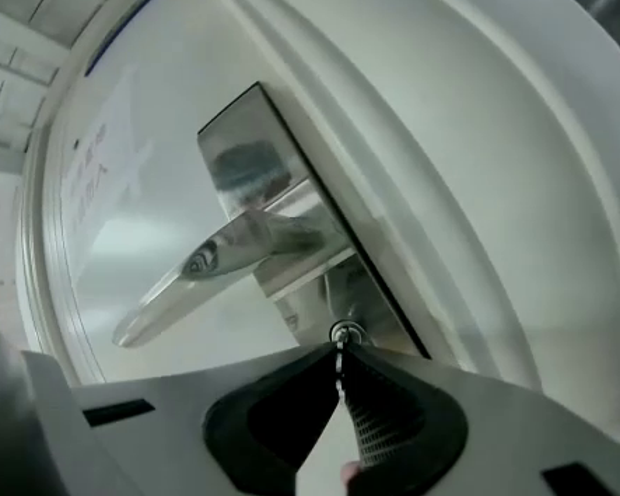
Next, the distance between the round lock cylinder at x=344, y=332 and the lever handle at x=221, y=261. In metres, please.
0.082 metres
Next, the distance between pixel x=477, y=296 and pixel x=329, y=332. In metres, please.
0.086 metres
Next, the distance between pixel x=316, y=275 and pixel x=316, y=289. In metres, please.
0.009 metres
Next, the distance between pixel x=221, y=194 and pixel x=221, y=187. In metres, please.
0.005 metres
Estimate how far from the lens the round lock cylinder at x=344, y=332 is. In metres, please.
0.121 metres
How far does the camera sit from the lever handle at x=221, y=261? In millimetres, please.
82 millimetres
